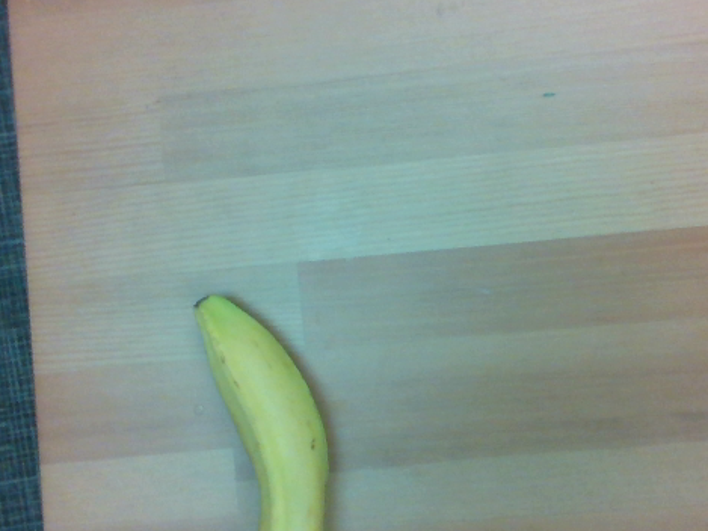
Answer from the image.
Point to the banana. Answer: (x=273, y=492)
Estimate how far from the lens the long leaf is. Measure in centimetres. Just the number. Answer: not visible
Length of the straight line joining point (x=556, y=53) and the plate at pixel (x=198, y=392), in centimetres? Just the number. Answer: can't see any plate
In this picture, how far from the camera is point (x=551, y=392), in centimetres? Just the number. Answer: 42.9
From the camera, how far is point (x=533, y=335), in centimetres? Just the number. Answer: 43.0
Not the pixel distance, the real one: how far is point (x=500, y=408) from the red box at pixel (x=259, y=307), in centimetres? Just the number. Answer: not in frame
